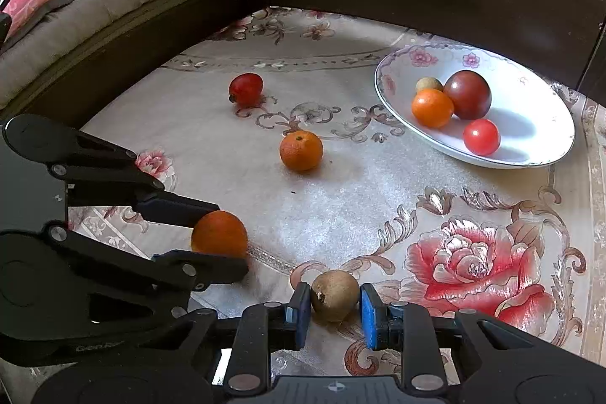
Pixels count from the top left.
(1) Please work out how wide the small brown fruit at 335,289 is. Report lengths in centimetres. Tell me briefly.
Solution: The small brown fruit at 335,289: about 2 cm.
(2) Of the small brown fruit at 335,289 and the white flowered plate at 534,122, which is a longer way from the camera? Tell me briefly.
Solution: The white flowered plate is further away.
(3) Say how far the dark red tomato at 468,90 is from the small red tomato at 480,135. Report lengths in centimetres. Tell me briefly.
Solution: It's about 5 cm.
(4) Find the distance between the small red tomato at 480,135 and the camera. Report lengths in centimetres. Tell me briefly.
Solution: Estimated at 21 cm.
